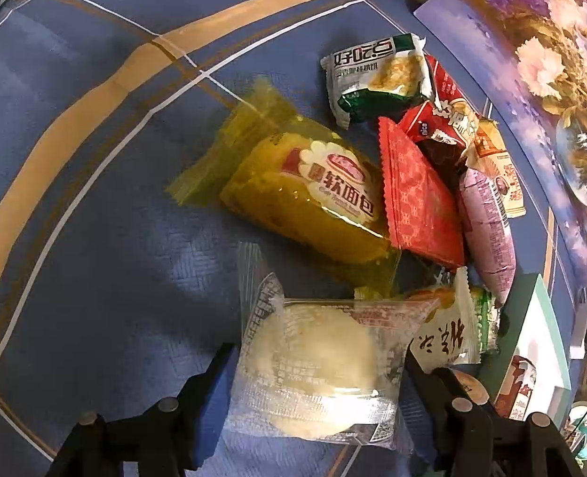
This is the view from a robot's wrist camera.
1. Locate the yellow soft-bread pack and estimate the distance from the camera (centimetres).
(313, 191), 10.7 cm
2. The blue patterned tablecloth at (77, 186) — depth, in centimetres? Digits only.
11.0
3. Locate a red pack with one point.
(421, 200)
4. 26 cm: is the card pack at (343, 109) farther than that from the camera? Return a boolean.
Card pack not found.
